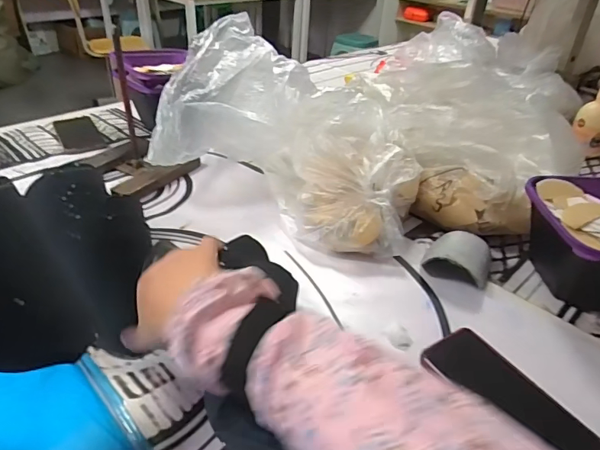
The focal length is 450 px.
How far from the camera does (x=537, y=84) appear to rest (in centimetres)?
92.7

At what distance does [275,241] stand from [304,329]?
0.382 m

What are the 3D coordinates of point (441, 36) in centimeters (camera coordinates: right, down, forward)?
(39.9, -53.0, 126.3)

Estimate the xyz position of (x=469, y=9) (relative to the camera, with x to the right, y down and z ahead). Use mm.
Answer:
(471, -599, 1246)

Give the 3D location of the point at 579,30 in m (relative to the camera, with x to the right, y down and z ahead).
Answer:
(0.660, -0.462, 1.062)

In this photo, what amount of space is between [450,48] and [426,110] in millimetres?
555

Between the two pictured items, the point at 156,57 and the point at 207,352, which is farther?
the point at 156,57

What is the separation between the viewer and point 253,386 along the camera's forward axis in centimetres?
26.1

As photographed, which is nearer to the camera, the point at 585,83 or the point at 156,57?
the point at 156,57

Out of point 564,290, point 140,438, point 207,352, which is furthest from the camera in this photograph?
point 564,290

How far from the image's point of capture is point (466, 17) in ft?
4.129

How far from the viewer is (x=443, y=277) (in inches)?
23.94

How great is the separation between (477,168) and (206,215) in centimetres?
40.6

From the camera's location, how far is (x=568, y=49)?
107.7 centimetres

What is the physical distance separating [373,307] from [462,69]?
43.9 centimetres

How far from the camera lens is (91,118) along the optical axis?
969 mm

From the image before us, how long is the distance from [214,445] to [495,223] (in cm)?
46.2

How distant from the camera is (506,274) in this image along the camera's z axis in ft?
2.034

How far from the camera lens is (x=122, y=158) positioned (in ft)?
2.661

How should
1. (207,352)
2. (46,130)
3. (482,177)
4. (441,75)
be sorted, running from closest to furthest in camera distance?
(207,352)
(482,177)
(441,75)
(46,130)

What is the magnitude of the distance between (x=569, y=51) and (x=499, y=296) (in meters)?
0.808

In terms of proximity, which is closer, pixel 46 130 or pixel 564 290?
pixel 564 290

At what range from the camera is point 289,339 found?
25.9 centimetres
